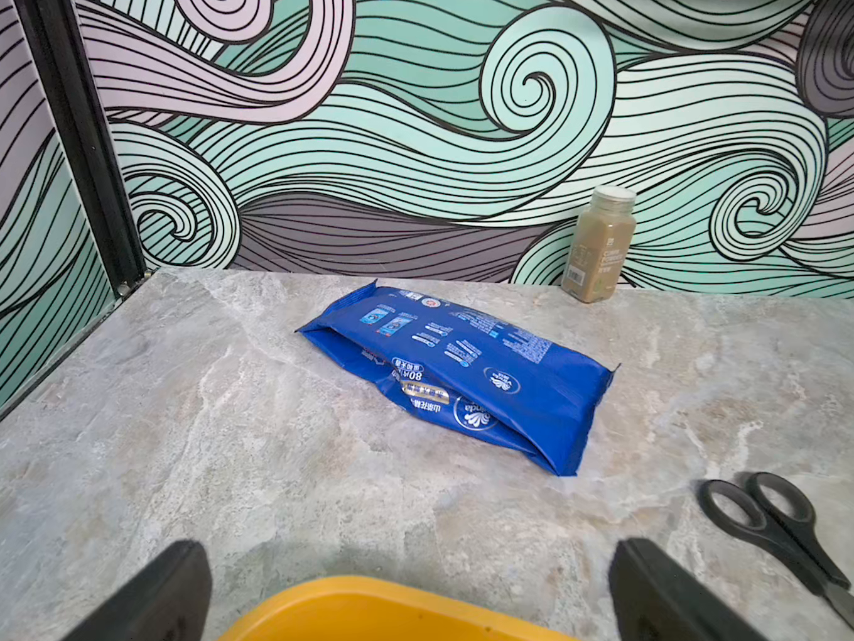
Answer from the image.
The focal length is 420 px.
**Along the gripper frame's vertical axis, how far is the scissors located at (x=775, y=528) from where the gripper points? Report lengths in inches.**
down by 5

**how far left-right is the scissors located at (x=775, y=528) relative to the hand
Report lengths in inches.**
right by 8

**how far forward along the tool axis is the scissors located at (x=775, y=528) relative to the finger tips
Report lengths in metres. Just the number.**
0.10

